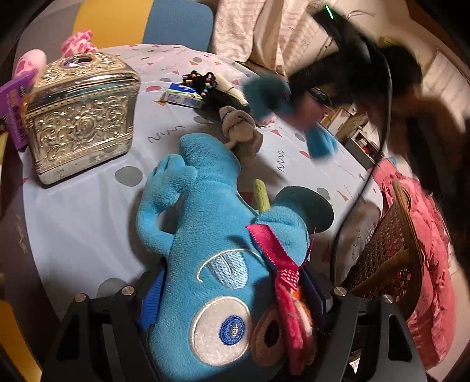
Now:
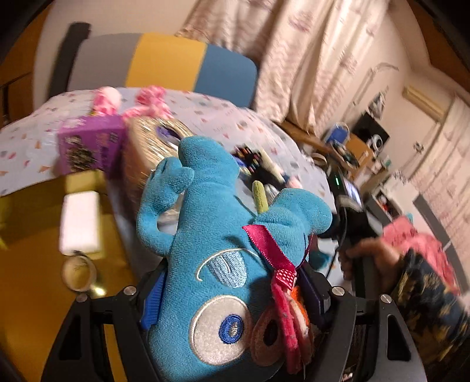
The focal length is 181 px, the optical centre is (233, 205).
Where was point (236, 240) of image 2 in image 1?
moved
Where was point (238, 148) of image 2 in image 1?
[186, 75]
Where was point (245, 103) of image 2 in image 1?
[202, 48]
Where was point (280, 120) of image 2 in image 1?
[243, 61]
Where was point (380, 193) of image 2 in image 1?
[360, 136]
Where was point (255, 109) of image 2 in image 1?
[213, 52]
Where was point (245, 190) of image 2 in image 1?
[197, 118]
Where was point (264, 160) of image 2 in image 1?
[219, 82]
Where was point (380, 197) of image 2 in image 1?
[360, 140]
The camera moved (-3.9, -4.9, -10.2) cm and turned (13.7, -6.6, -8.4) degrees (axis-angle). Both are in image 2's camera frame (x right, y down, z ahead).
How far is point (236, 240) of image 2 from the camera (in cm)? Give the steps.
In image 1: it moved, so can't triangulate
Estimated depth ≈ 9.7 cm
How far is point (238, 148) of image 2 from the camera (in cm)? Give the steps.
In image 1: (186, 75)
Lens distortion: too large to triangulate
Estimated depth ≈ 45.2 cm
